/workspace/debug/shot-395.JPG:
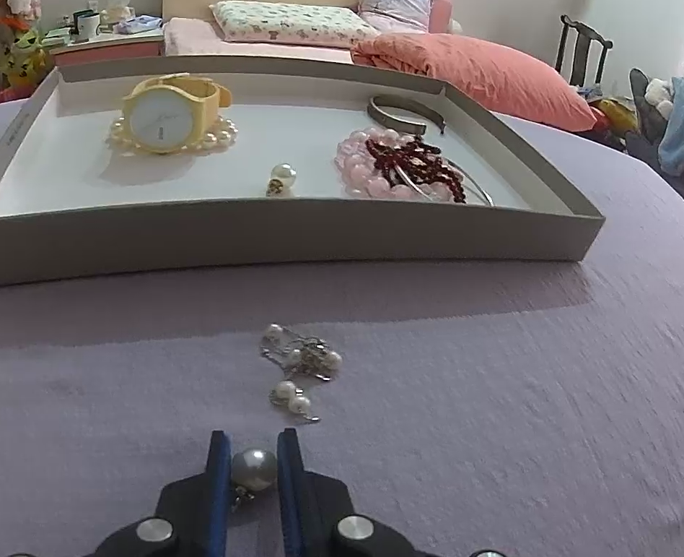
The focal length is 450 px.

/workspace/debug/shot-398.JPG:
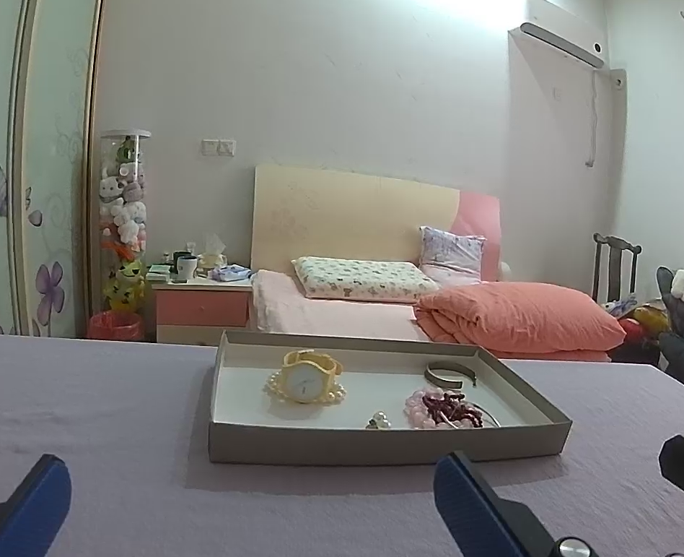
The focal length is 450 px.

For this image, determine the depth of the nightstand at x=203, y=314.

Estimated at 1970 mm.

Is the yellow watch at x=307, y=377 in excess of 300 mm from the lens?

yep

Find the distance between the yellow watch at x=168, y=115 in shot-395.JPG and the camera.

Its depth is about 216 mm.

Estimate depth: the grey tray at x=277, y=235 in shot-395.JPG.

Roughly 171 mm from the viewpoint.

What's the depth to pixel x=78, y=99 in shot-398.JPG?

Depth: 1742 mm.

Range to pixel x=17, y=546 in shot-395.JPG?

Somewhere near 79 mm.

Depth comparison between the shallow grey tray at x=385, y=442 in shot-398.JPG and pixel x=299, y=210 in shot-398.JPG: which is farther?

That would be pixel x=299, y=210 in shot-398.JPG.

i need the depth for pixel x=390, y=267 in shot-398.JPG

Its depth is about 2288 mm.

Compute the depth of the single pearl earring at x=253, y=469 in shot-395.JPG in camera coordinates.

About 111 mm from the camera.

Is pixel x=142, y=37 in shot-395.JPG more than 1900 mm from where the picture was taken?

nope

